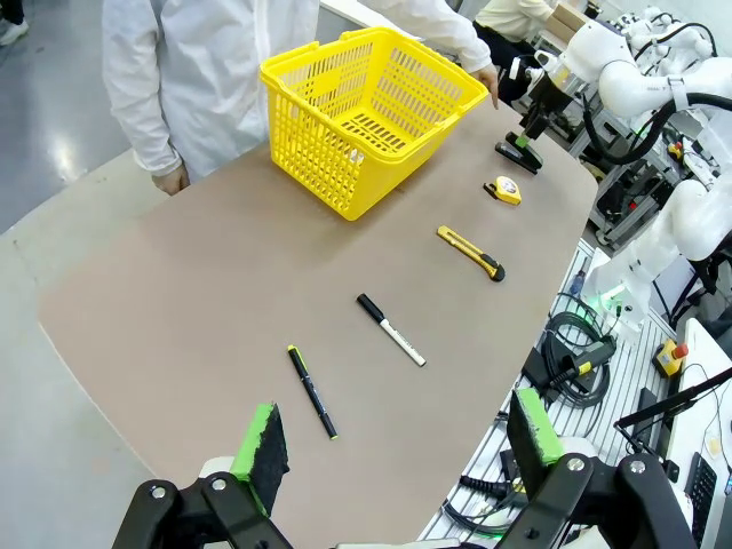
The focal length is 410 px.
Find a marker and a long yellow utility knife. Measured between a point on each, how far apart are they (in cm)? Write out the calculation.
Marker: pixel (364, 302), depth: about 60.3 cm
Long yellow utility knife: pixel (494, 269), depth: about 71.5 cm
Difference in the image plane: about 23.7 cm
Depth difference = 71.5 - 60.3 = 11.2 cm
Total distance = sqrt(difference in the image plane^2 + depth difference^2) = sqrt(23.7^2 + 11.2^2) = 26.2 cm
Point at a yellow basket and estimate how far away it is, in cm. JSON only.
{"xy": [364, 105], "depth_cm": 83.0}
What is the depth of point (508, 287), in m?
0.720
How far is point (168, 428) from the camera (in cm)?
44.4
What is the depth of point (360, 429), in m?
0.520
